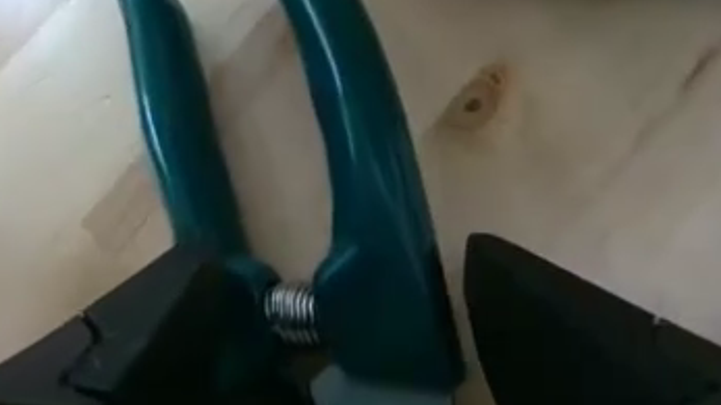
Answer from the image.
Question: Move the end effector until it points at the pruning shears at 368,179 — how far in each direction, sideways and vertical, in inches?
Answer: 0.1 inches right; 0.7 inches up

